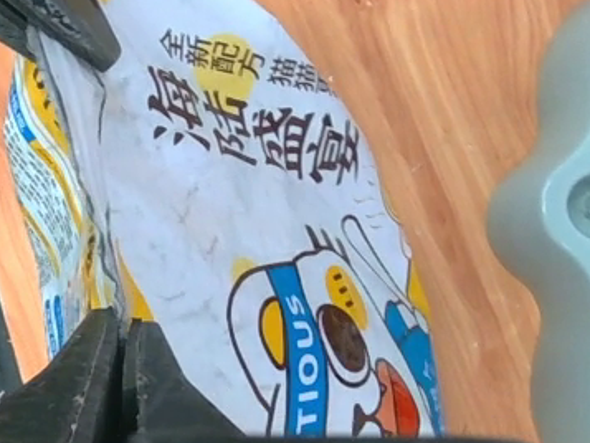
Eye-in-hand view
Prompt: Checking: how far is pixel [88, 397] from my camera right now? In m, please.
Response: 0.094 metres

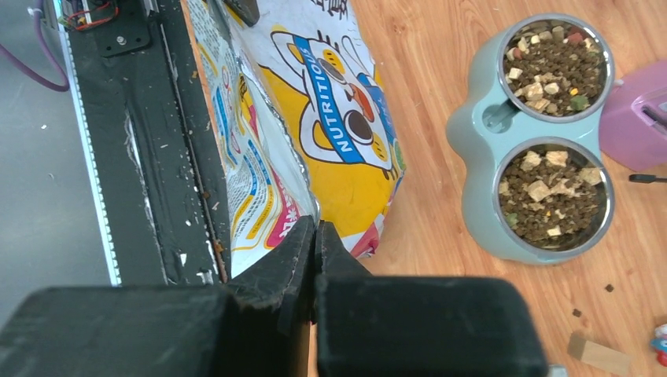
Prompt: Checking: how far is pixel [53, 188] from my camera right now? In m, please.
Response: 0.425 metres

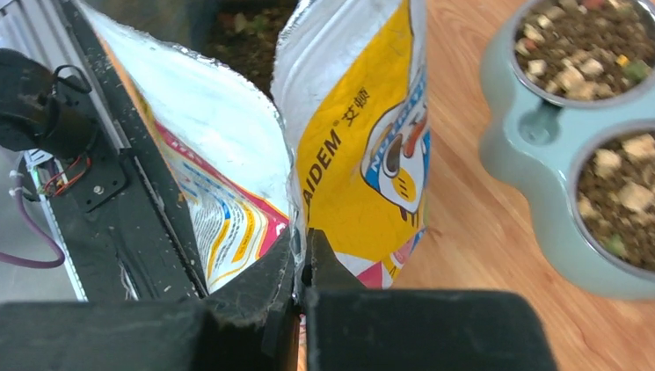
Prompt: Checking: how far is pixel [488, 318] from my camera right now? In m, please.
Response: 0.033 metres

